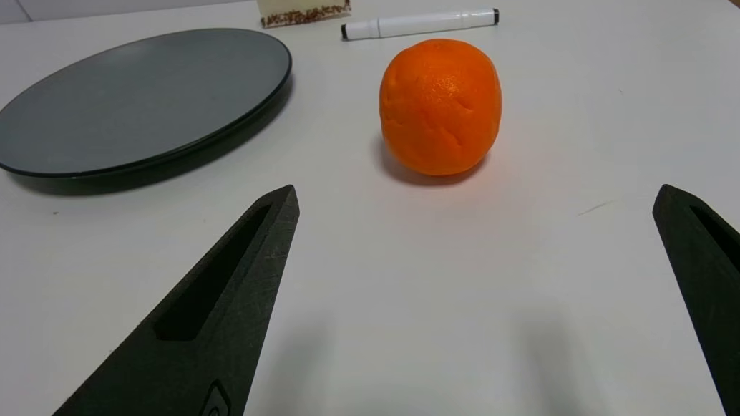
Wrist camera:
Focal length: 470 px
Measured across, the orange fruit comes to 7.0cm.
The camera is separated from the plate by 39.1cm.
